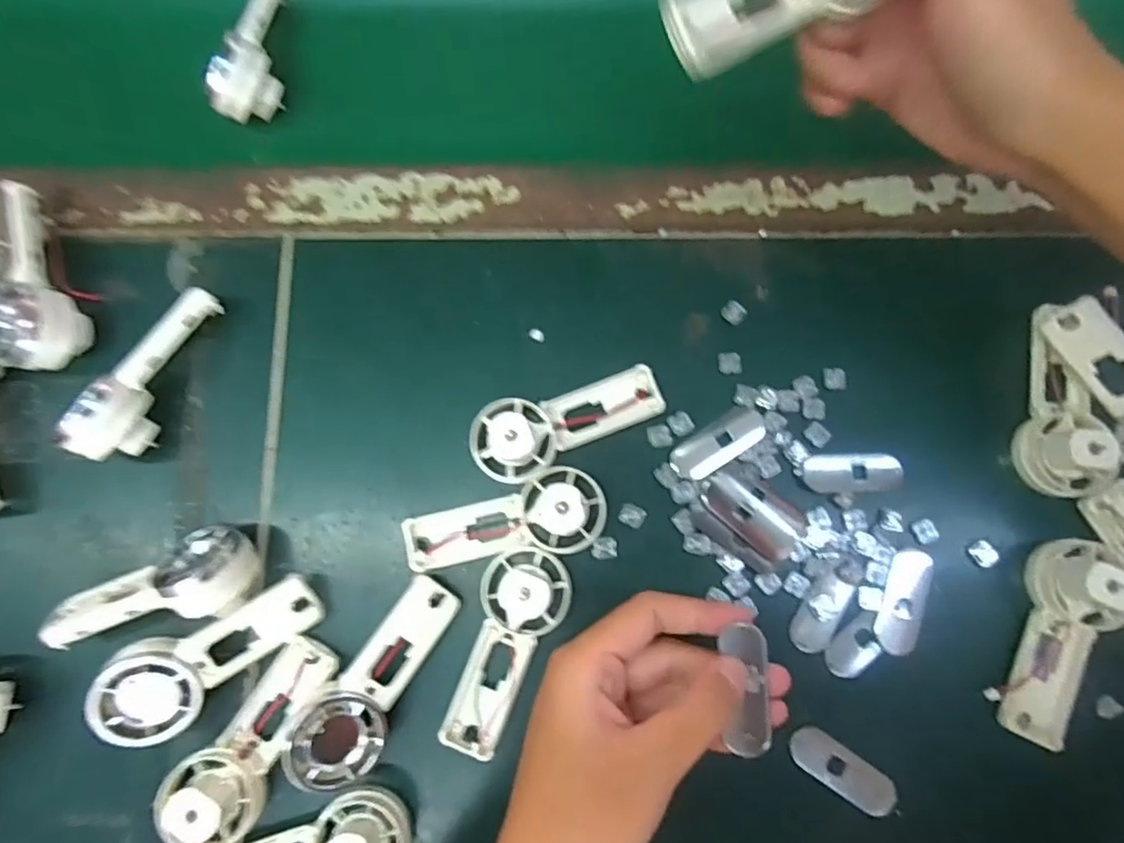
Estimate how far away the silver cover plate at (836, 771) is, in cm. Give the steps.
Edges: (791, 736), (895, 808)
True size ~ 5.8 cm
Size in pixels = sqrt((895 - 791)**2 + (808 - 736)**2) = 126 px
Focal length ~ 620 px
Distance = focal length * true size / size in pixels = 620 * 5.8 / 126 = 28.5 cm
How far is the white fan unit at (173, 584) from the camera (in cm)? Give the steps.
Edges: (49, 648), (251, 541)
True size ~ 10.4 cm
Size in pixels = sqrt((251 - 49)**2 + (648 - 541)**2) = 229 px
Distance = focal length * true size / size in pixels = 620 * 10.4 / 229 = 28.2 cm
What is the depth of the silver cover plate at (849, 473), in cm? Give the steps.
Edges: (797, 475), (903, 473)
True size ~ 5.2 cm
Size in pixels = sqrt((903 - 797)**2 + (475 - 473)**2) = 106 px
Distance = focal length * true size / size in pixels = 620 * 5.2 / 106 = 30.4 cm
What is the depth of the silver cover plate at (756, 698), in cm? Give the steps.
Edges: (741, 624), (750, 759)
True size ~ 5.4 cm
Size in pixels = sqrt((750 - 741)**2 + (759 - 624)**2) = 135 px
Distance = focal length * true size / size in pixels = 620 * 5.4 / 135 = 24.8 cm
